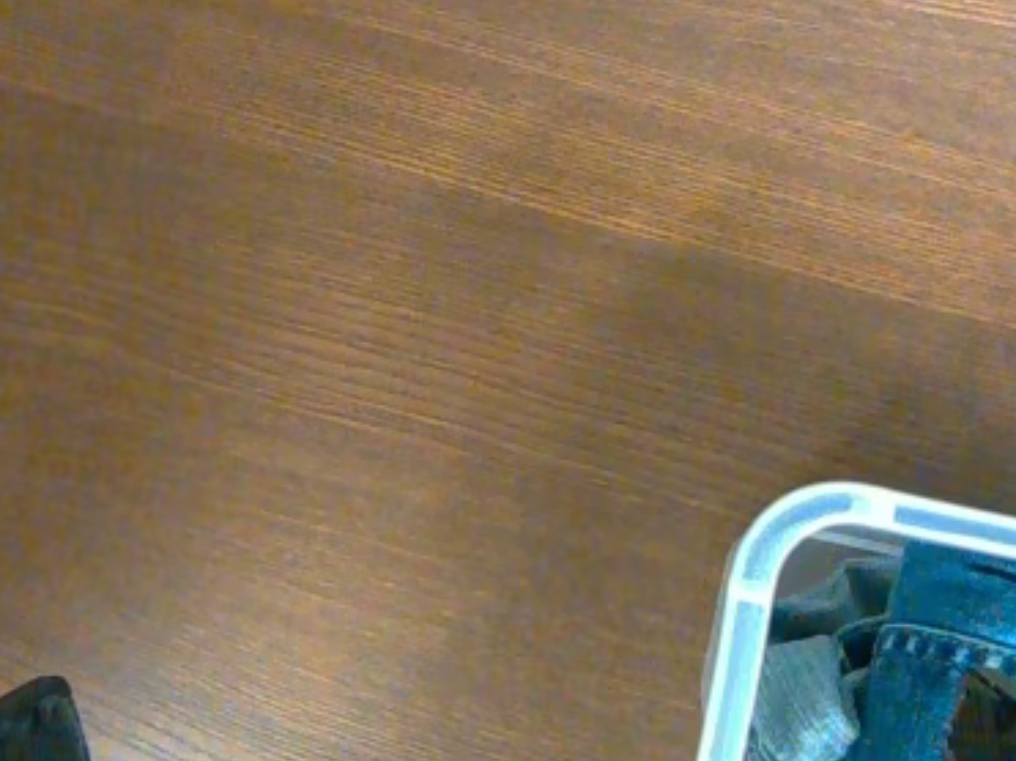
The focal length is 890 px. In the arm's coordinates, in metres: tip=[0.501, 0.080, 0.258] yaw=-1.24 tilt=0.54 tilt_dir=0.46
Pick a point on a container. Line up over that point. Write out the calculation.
Container: at (833, 524)
Where the gripper would land: (572, 545)
Gap right in the picture ≈ 0.067 m
Gap up in the picture ≈ 0.015 m
Picture right, in the arm's axes = (cos(yaw), sin(yaw)) = (cos(-1.24), sin(-1.24)) = (0.325, -0.946)
Picture up, in the arm's axes = (-sin(yaw), cos(yaw)) = (0.946, 0.325)
Move = gap right × picture right + gap up × picture up = 0.067 × (0.325, -0.946) + 0.015 × (0.946, 0.325) = (0.036, -0.059) m
New position = tip + move = (0.501, 0.080) + (0.036, -0.059) = (0.537, 0.021) m
Distance to move = √(0.036² + (-0.059)²) = 0.069 m
Lined up already (within 0.02 m)? 0.069 ≥ 0.02, so no
